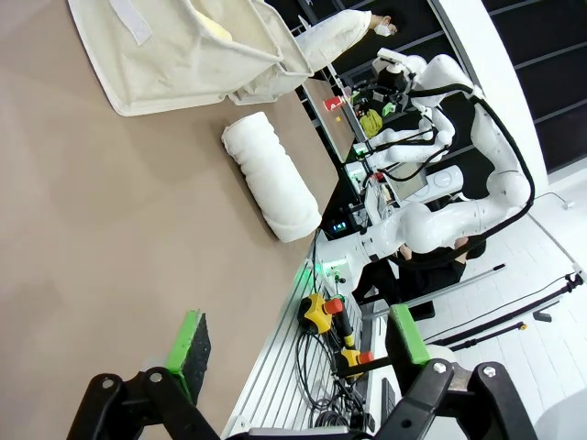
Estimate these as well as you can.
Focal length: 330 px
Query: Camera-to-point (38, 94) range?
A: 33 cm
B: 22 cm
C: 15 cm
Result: B: 22 cm
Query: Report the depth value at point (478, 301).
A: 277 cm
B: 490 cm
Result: A: 277 cm
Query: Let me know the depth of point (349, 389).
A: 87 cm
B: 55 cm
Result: A: 87 cm
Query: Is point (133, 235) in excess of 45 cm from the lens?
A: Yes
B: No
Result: B: No
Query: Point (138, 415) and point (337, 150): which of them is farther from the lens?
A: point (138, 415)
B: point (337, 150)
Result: B: point (337, 150)
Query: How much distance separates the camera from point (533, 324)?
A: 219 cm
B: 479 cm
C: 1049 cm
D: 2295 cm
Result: A: 219 cm
